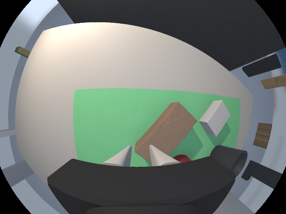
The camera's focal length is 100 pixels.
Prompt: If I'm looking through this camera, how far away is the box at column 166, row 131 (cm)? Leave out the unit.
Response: 17.8

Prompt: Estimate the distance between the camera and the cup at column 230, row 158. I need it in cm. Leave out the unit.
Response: 14.5

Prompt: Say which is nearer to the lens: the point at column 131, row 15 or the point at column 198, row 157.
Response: point at column 198, row 157

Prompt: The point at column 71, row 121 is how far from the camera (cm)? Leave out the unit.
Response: 22.5

